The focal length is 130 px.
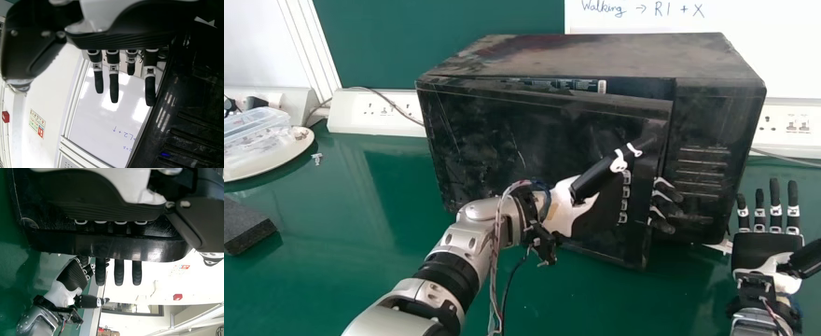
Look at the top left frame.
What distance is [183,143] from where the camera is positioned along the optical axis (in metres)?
0.065

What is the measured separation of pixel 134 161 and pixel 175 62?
6.5cm

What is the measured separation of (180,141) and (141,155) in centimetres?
2.5

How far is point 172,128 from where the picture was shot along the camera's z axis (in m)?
0.068

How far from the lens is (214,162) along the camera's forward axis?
2.22 inches

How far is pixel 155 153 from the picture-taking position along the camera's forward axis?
7.1cm

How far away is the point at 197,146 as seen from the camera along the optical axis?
0.061m

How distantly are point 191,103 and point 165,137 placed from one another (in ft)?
0.079

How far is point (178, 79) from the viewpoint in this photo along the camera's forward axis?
2.65 inches

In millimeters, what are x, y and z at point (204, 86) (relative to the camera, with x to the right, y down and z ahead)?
(45, 1, 61)

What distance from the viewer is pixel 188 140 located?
63mm

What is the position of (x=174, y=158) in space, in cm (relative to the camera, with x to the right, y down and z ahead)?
(3.2, 4.3, 6.6)

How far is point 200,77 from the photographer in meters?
0.062

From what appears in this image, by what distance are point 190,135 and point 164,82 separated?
1.28 inches

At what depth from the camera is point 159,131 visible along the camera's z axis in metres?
0.071

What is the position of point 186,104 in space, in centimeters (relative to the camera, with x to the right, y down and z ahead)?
(3.6, 1.1, 6.5)
